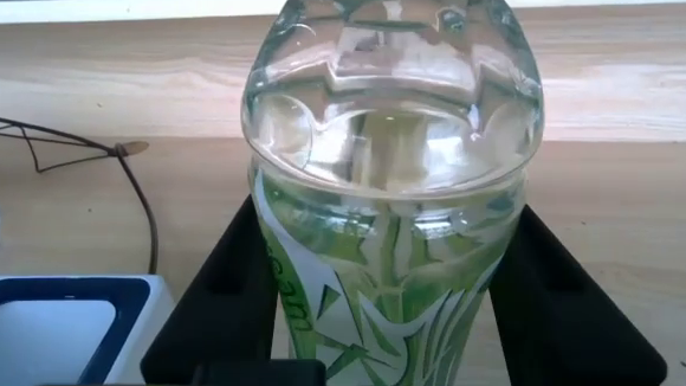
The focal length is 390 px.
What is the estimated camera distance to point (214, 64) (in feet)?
1.653

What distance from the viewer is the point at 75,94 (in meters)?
0.560

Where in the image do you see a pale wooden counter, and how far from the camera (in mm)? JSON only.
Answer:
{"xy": [638, 182], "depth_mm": 385}

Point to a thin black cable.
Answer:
(150, 218)

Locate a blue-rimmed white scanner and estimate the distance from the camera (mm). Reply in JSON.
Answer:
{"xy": [46, 334], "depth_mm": 172}

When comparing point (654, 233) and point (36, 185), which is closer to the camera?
point (654, 233)

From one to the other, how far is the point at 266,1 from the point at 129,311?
31.8cm

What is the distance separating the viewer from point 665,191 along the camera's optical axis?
0.371 metres

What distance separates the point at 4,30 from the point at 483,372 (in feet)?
2.277

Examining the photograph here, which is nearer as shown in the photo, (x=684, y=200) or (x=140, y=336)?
(x=140, y=336)

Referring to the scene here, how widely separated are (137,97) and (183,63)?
0.094m

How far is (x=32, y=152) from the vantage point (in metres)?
0.535

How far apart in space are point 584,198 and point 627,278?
10.6 centimetres

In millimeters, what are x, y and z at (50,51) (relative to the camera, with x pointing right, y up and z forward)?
(-397, 192, 533)

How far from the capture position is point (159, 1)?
0.410 m

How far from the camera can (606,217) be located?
13.54 inches

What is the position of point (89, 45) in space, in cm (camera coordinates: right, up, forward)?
(-33.5, 19.5, 51.7)

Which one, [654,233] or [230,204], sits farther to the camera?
[230,204]

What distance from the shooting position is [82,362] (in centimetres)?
16.1

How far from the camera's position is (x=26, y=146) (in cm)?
55.3
